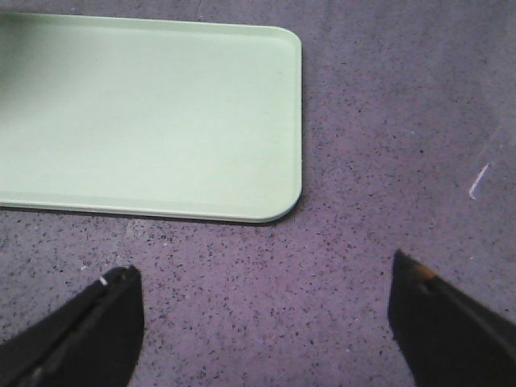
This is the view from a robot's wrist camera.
**Does the light green tray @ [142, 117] lie on the left-hand or right-hand side of the gripper?**
left

**How far in front of the tool tip does the light green tray sit along the tool axis, ignoring sideways offset? Write numbers in words.**
two hundred seventy-one millimetres

